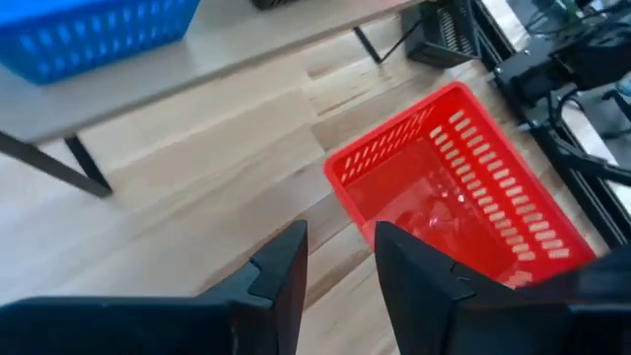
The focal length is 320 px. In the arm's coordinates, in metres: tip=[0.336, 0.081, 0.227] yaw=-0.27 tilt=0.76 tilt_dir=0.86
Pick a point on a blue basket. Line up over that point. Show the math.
Blue basket: at (64, 35)
Where the gripper would land: (238, 271)
Error right in the picture ~ -0.113 m
Error up in the picture ~ 0.091 m
Picture right, in the arm's axes = (cos(yaw), sin(yaw)) = (cos(-0.27), sin(-0.27)) = (0.964, -0.267)
Picture up, in the arm's axes = (-sin(yaw), cos(yaw)) = (0.267, 0.964)
Move = error right * picture right + error up * picture up = -0.113 * (0.964, -0.267) + 0.091 * (0.267, 0.964) = (-0.085, 0.118) m
Goal = tip + move = (0.336, 0.081) + (-0.085, 0.118) = (0.251, 0.199) m
Distance to move = sqrt((-0.085)**2 + 0.118**2) = 0.145 m
Lined up already (within 0.02 m)? 0.145 >= 0.02, so no
